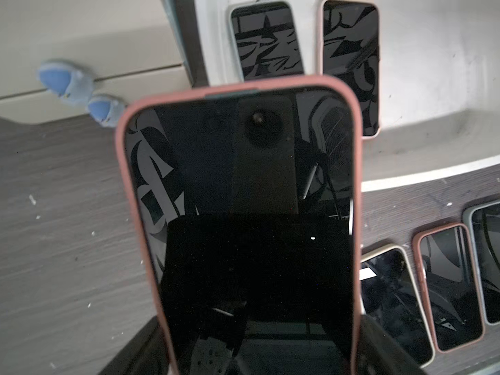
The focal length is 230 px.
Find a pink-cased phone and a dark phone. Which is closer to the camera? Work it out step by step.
Pink-cased phone: at (426, 233), depth ≈ 29.0 cm
Dark phone: at (262, 22), depth ≈ 24.5 cm
Depths: 24.5 < 29.0
Answer: dark phone
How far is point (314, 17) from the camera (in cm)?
25.5
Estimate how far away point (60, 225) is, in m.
0.245
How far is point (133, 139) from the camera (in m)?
0.081
